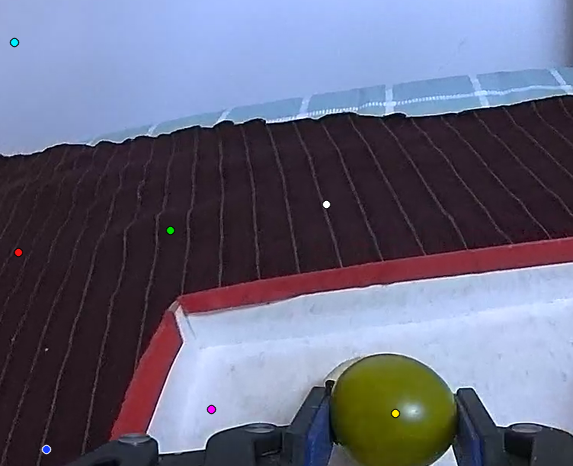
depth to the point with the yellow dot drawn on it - 124 mm
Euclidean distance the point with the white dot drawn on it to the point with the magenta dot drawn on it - 182 mm
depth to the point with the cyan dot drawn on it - 939 mm
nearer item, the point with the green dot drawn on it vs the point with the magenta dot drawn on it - the point with the magenta dot drawn on it
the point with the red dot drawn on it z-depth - 445 mm
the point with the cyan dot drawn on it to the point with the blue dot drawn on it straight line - 912 mm
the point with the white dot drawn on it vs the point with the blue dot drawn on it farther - the point with the white dot drawn on it
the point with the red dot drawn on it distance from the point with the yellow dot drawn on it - 410 mm
